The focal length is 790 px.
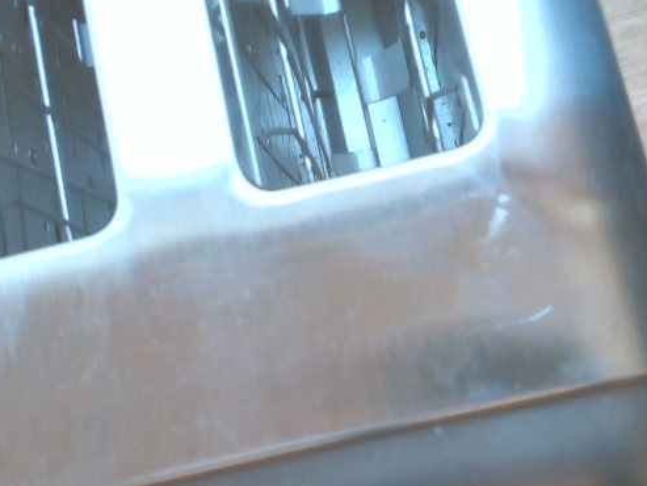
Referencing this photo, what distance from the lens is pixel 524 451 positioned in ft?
0.452

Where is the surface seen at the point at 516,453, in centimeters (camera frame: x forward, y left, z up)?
(13.8, -3.3, -3.6)

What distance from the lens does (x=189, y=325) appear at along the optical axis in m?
0.138

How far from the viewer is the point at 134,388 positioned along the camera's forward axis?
139mm

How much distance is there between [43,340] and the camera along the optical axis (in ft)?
0.464

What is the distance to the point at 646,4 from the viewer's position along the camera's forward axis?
32.3cm

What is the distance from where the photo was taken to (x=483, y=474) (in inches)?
5.47

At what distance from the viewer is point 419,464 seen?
0.138m

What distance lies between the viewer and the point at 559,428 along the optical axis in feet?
0.450

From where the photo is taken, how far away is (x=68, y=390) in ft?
0.460

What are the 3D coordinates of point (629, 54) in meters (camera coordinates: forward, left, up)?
(0.323, -0.125, 0.077)
